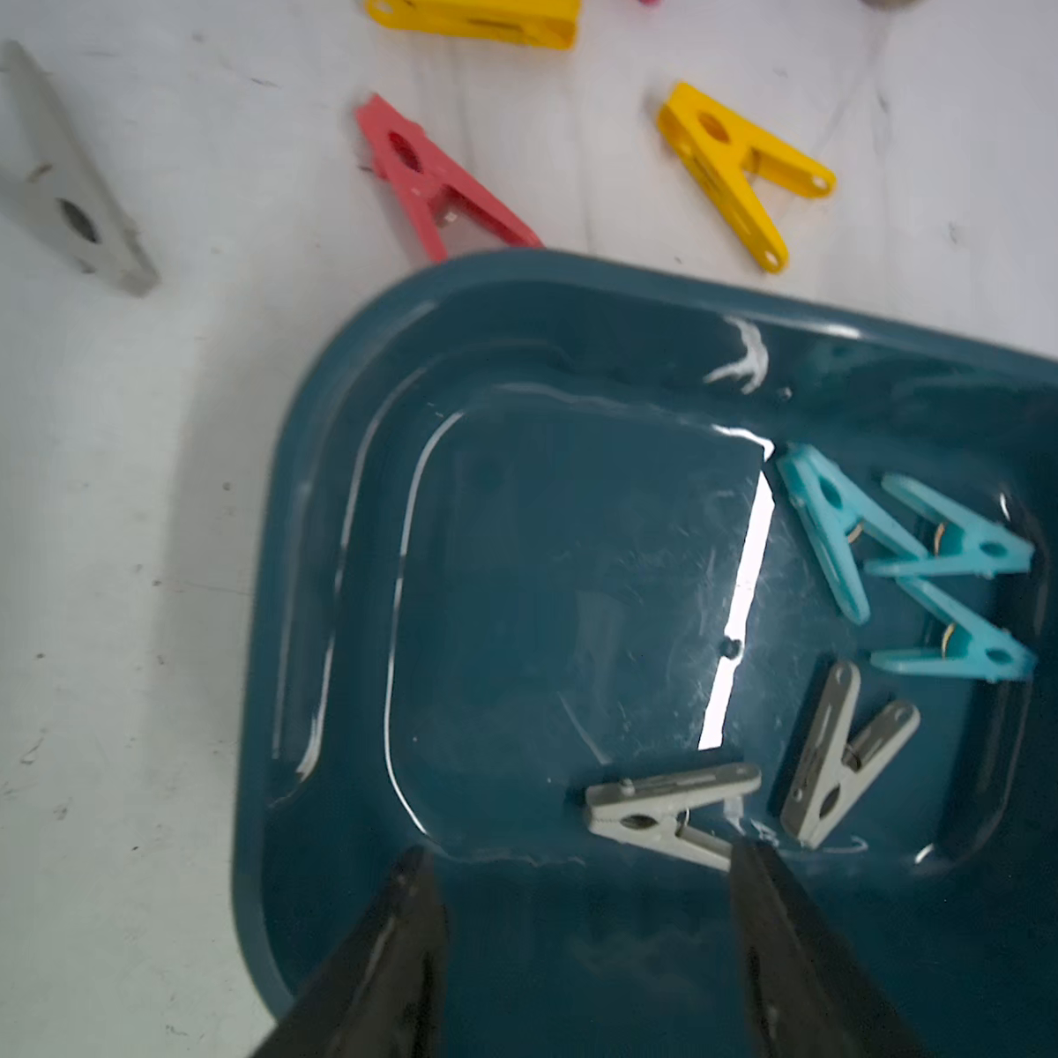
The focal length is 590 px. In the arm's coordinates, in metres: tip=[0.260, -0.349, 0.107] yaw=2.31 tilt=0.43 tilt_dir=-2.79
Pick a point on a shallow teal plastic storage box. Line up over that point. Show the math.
Shallow teal plastic storage box: at (514, 637)
Where the gripper would land: (519, 688)
Offset right in the image ≈ -0.001 m
Offset up in the image ≈ 0.015 m
Image right, in the arm's axes = (cos(yaw), sin(yaw)) = (cos(2.31), sin(2.31)) = (-0.674, 0.739)
Image up, in the arm's axes = (-sin(yaw), cos(yaw)) = (-0.739, -0.674)
Move = offset right × image right + offset up × image up = -0.001 × (-0.674, 0.739) + 0.015 × (-0.739, -0.674) = (-0.010, -0.011) m
New position = tip + move = (0.260, -0.349) + (-0.010, -0.011) = (0.250, -0.360) m
Distance to move = √((-0.010)² + (-0.011)²) = 0.015 m
Lined up before the move (within 0.02 m)? 0.015 < 0.02, so yes
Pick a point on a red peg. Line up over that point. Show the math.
Red peg: at (432, 185)
Where the gripper would land: (519, 688)
Offset right in the image ≈ -0.021 m
Offset up in the image ≈ 0.128 m
Image right, in the arm's axes = (cos(yaw), sin(yaw)) = (cos(2.31), sin(2.31)) = (-0.674, 0.739)
Image up, in the arm's axes = (-sin(yaw), cos(yaw)) = (-0.739, -0.674)
Move = offset right × image right + offset up × image up = -0.021 × (-0.674, 0.739) + 0.128 × (-0.739, -0.674) = (-0.080, -0.102) m
New position = tip + move = (0.260, -0.349) + (-0.080, -0.102) = (0.180, -0.451) m
Distance to move = √((-0.080)² + (-0.102)²) = 0.130 m
Lined up before the move (within 0.02 m)? 0.130 ≥ 0.02, so no
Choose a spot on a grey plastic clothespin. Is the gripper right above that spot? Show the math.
Grey plastic clothespin: at (62, 204)
Where the gripper would land: (519, 688)
Offset right in the image ≈ -0.113 m
Offset up in the image ≈ 0.123 m
Image right, in the arm's axes = (cos(yaw), sin(yaw)) = (cos(2.31), sin(2.31)) = (-0.674, 0.739)
Image up, in the arm's axes = (-sin(yaw), cos(yaw)) = (-0.739, -0.674)
Move = offset right × image right + offset up × image up = -0.113 × (-0.674, 0.739) + 0.123 × (-0.739, -0.674) = (-0.015, -0.166) m
New position = tip + move = (0.260, -0.349) + (-0.015, -0.166) = (0.245, -0.515) m
Distance to move = √((-0.015)² + (-0.166)²) = 0.167 m
Lined up (within 0.02 m)? 0.167 ≥ 0.02, so no
